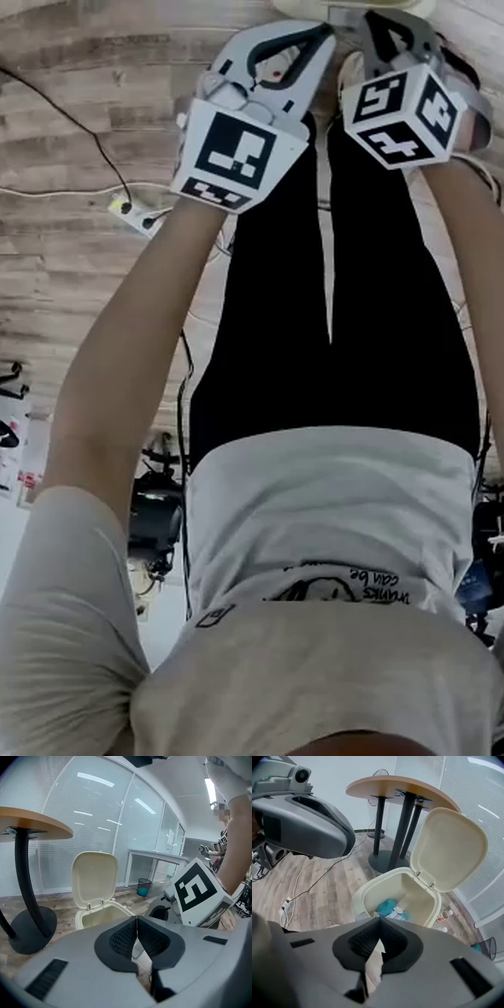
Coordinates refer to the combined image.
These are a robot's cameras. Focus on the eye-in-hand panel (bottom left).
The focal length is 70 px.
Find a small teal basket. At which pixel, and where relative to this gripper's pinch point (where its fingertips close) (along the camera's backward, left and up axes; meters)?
[144,886], offset (-1.146, -0.293, -0.030)

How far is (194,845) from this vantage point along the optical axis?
8.284ft

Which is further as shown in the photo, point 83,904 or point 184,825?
point 184,825

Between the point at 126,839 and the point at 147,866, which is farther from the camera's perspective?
the point at 147,866

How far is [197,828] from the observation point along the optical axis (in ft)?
6.303

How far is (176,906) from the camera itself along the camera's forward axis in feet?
0.372

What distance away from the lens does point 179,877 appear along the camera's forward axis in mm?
107

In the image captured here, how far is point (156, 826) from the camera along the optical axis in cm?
141.6

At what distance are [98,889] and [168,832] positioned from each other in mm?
2485

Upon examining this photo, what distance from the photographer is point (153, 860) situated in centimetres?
176.0

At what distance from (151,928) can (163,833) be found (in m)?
2.288

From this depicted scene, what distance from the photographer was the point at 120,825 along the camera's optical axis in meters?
1.045

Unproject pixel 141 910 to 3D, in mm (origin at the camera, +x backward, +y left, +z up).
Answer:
(-919, -196, -371)

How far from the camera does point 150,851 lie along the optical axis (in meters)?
0.930

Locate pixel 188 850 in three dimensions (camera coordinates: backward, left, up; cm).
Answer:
(-281.6, -315.0, 165.3)

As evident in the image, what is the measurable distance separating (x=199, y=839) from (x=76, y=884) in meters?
4.219

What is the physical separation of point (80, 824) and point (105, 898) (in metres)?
1.062
